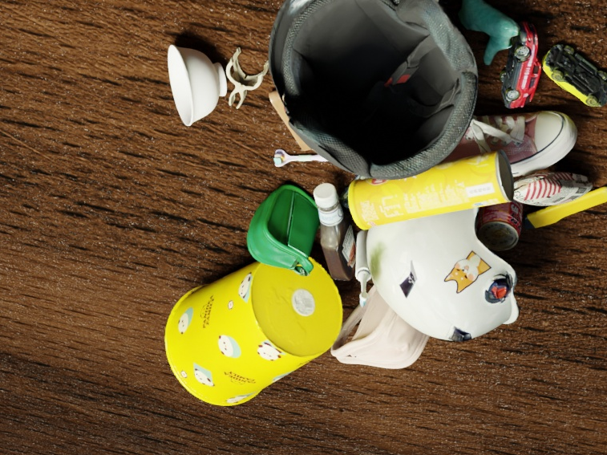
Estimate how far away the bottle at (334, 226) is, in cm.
120.7
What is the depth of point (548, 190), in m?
1.022
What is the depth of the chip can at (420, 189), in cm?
97.8
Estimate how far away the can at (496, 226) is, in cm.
111.5
